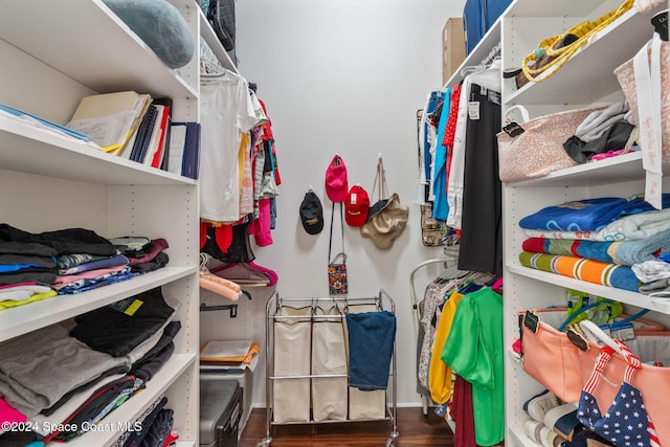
Compute the depth of the hanging orange garment at pixel column 436, row 362 in camera coordinates.
(A) 3.8 m
(B) 1.9 m
B

Quick question, how long is the hanging clothes at pixel column 482, row 186?
(A) 1.6 m
(B) 0.8 m
B

Figure out whether the hanging clothes at pixel column 482, row 186 or the pile of books is nearer the camera.
(A) the pile of books
(B) the hanging clothes
A

